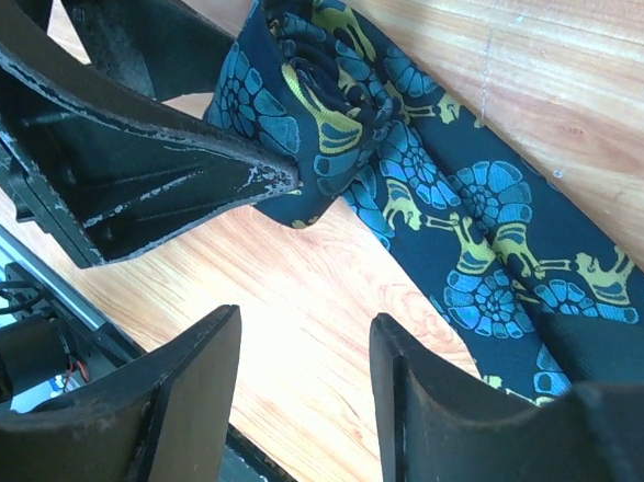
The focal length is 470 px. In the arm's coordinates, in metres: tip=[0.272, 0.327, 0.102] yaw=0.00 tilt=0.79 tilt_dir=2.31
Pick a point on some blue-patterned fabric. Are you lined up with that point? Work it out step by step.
Blue-patterned fabric: pixel (511, 263)
Going straight down, the gripper lands at: (405, 255)
Gap right in the image ≈ 0.044 m
Gap up in the image ≈ 0.003 m
Image right, in the arm's axes = (cos(yaw), sin(yaw)) = (cos(0.00), sin(0.00)) = (1.000, 0.000)
Image up, in the arm's axes = (-sin(yaw), cos(yaw)) = (0.000, 1.000)
Move = gap right × image right + gap up × image up = 0.044 × (1.000, 0.000) + 0.003 × (0.000, 1.000) = (0.044, 0.003) m
New position = tip + move = (0.272, 0.327) + (0.044, 0.003) = (0.316, 0.330) m
Length of the move = √(0.044² + 0.003²) = 0.044 m
Lined up (within 0.02 m)? 0.044 ≥ 0.02, so no
